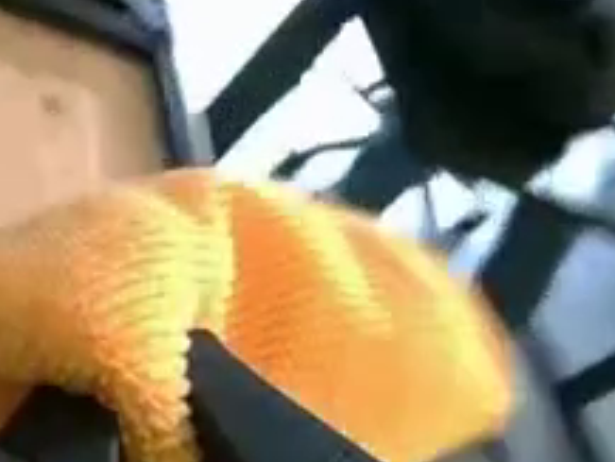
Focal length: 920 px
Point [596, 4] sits 129.5 cm from the camera.
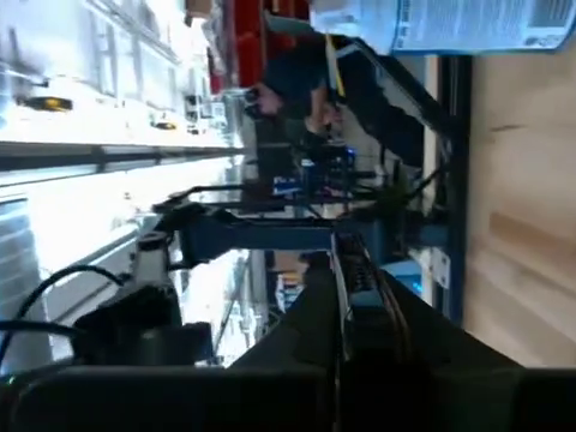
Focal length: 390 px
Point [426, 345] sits 6.3 cm from the camera.
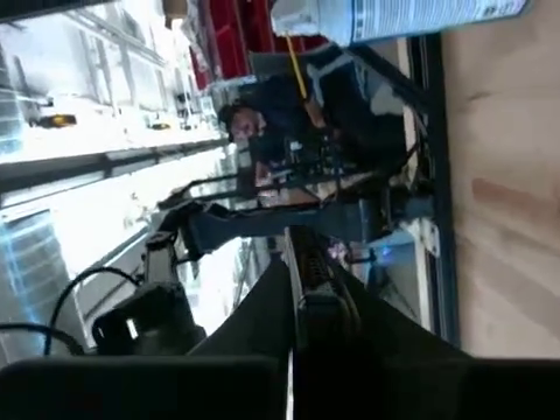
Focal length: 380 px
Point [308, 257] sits 10.1 cm from the camera.
